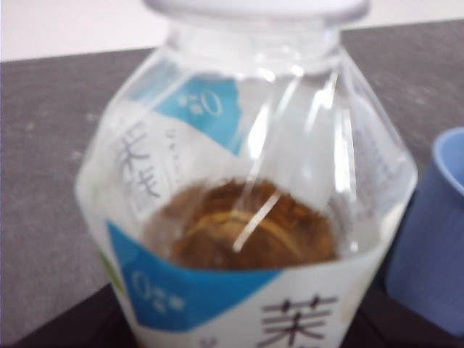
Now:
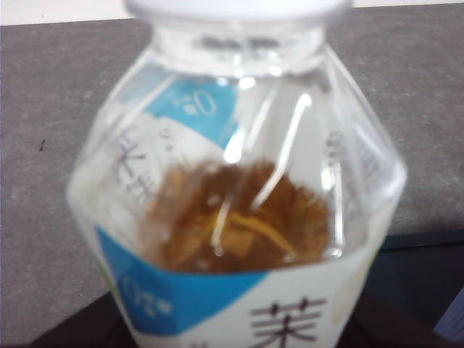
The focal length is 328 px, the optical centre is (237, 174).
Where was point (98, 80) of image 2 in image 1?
[37, 111]
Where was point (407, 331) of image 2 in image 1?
on the gripper
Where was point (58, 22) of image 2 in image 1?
out of view
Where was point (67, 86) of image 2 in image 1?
[3, 119]
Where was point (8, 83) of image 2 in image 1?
out of view
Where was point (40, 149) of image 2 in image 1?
out of view
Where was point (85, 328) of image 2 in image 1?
on the gripper
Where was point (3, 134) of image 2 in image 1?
out of view
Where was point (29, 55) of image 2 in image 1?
out of view
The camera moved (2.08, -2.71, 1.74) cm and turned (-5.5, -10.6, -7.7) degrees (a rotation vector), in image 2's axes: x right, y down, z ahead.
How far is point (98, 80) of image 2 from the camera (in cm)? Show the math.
Match in image 1: (37, 111)
Lens distortion: small
Without the rotation = (37, 111) rotated by (5.5, 10.6, 7.7) degrees = (120, 64)
Disparity in x = 120 − 98 = 22 px
Pixels from centre = 120 − 237 = -117 px
Depth = (focal length × move right − pixels from centre × move ahead) ÷ disparity = (328 × 2.08 − (-117) × 1.74) ÷ 22 = (682.24 − (-203.58)) ÷ 22 = 885.82 ÷ 22 = 40.3 cm
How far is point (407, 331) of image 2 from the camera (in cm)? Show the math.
Match in image 1: it moves with the camera, so can't triangulate
Depth by eye ≈ 6.9 cm
